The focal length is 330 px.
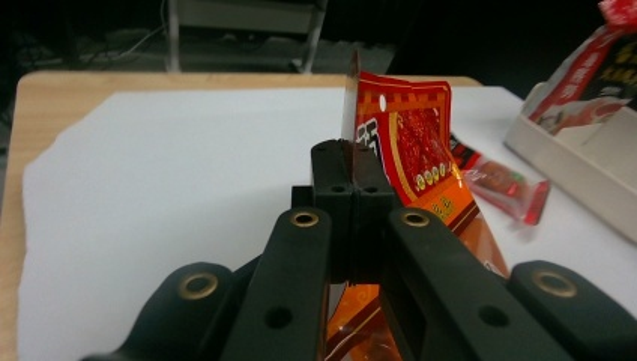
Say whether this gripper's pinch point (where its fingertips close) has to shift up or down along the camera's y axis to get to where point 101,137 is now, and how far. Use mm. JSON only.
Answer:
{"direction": "up", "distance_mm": 33}

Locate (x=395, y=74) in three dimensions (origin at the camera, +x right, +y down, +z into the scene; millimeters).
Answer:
(378, -521, 1595)

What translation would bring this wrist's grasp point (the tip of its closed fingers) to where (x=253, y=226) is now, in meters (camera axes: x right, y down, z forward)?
(-0.056, 0.040, 0.150)

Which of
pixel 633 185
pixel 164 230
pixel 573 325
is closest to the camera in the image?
pixel 573 325

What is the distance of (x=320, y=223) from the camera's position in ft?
0.249

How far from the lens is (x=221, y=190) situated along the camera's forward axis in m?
0.276

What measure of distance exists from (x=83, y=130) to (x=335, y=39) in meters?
2.477

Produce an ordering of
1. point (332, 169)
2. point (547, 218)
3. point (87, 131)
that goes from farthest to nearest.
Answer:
point (547, 218) > point (87, 131) > point (332, 169)

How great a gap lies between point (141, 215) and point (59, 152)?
9.5cm

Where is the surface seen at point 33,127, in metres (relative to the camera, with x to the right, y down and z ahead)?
(-0.258, -0.049, 0.293)

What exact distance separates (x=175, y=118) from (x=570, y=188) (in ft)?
1.591

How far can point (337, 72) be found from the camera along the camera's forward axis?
2.159m

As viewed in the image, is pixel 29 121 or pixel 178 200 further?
pixel 29 121

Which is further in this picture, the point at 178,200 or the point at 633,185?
the point at 633,185

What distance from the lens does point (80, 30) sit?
1647mm

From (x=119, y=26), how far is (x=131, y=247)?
2.001 meters

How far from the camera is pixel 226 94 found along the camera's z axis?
391 millimetres

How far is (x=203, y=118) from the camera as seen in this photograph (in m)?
0.345

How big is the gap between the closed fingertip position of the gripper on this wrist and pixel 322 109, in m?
0.328

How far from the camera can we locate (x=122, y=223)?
22.9 centimetres

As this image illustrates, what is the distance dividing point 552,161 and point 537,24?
995 millimetres

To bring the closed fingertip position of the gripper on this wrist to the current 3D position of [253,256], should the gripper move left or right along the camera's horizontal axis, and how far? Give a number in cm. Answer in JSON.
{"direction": "left", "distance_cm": 5.2}

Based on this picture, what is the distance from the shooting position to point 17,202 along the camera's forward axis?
0.752 feet

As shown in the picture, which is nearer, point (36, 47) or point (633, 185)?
point (633, 185)

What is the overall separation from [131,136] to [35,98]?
122 mm

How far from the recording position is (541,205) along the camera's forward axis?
357 millimetres

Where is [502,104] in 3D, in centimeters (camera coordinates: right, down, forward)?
(35.2, -14.6, 62.1)
